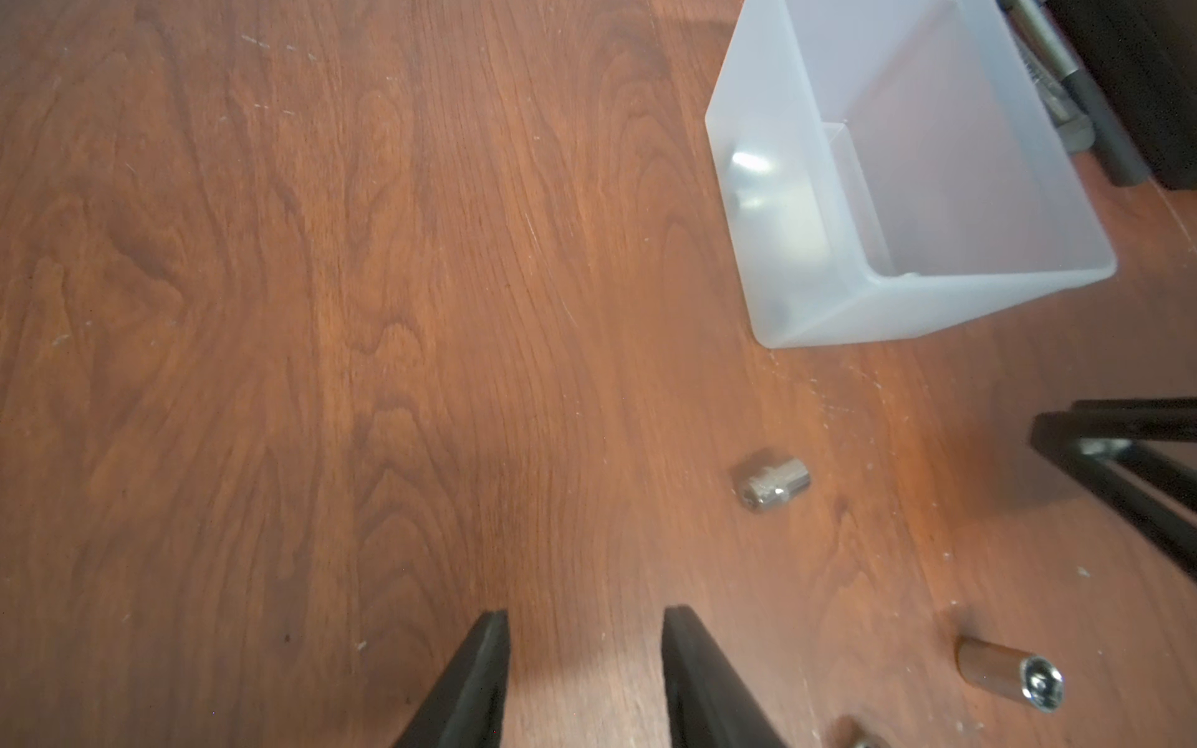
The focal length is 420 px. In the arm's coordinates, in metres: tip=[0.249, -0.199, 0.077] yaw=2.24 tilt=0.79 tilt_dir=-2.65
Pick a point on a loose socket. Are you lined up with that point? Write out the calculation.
Loose socket: at (774, 484)
Where the gripper would land if it went straight down: (559, 581)
Gap right in the picture ≈ 0.085 m
Gap up in the picture ≈ 0.033 m
Picture right, in the arm's axes = (cos(yaw), sin(yaw)) = (cos(2.24), sin(2.24)) = (-0.620, 0.784)
Picture up, in the arm's axes = (-sin(yaw), cos(yaw)) = (-0.784, -0.620)
Move = gap right · picture right + gap up · picture up = 0.085 · (-0.620, 0.784) + 0.033 · (-0.784, -0.620) = (-0.079, 0.046) m
New position = tip + move = (0.249, -0.199) + (-0.079, 0.046) = (0.170, -0.153) m
Length of the move = √((-0.079)² + 0.046²) = 0.091 m
Lined up (within 0.02 m)? 0.091 ≥ 0.02, so no
